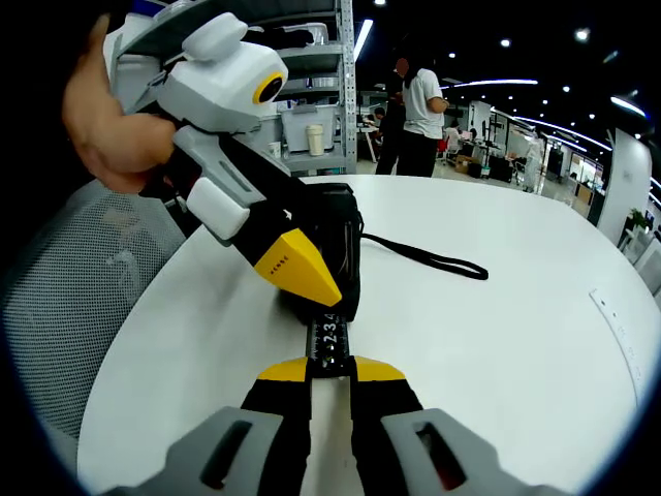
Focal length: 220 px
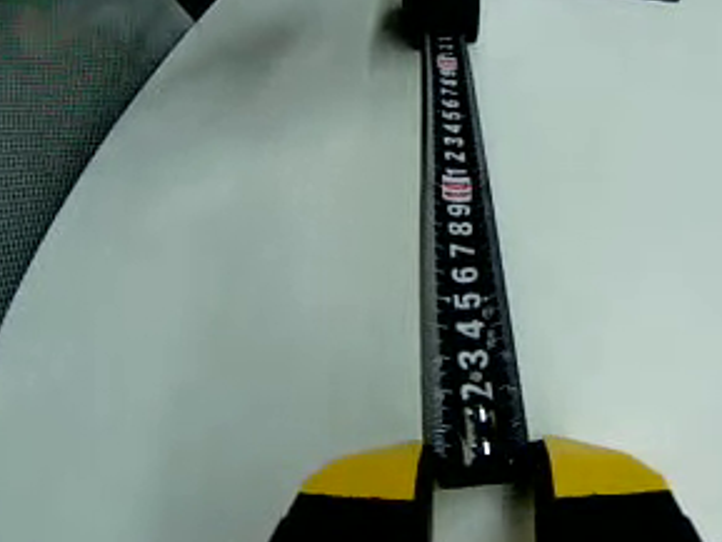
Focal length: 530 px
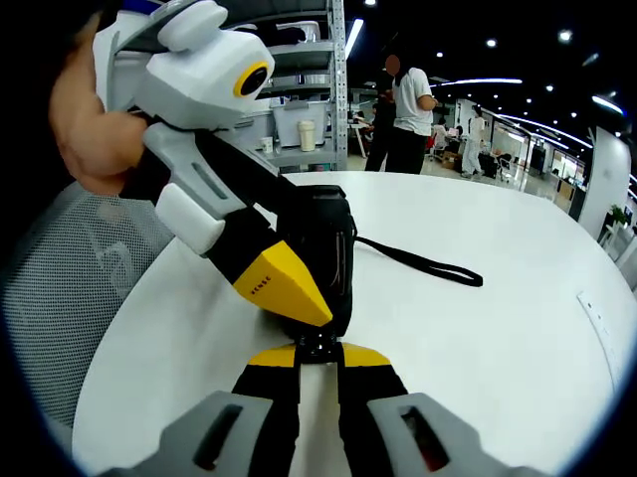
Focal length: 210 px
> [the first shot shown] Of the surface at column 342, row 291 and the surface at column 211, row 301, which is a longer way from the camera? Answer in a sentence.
It's the surface at column 211, row 301.
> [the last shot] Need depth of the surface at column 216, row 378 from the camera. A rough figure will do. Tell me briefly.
Close to 0.11 meters.
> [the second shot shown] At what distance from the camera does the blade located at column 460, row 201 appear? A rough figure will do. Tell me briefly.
Somewhere near 0.18 meters.
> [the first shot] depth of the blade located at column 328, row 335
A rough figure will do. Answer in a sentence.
The depth is 0.13 meters.
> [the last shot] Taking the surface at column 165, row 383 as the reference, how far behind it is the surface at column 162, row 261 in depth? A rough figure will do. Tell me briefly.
Close to 0.11 meters.
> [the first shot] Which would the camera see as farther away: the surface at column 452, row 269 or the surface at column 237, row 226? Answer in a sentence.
The surface at column 452, row 269 is more distant.
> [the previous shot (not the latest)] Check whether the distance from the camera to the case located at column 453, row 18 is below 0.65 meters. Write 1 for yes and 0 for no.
1
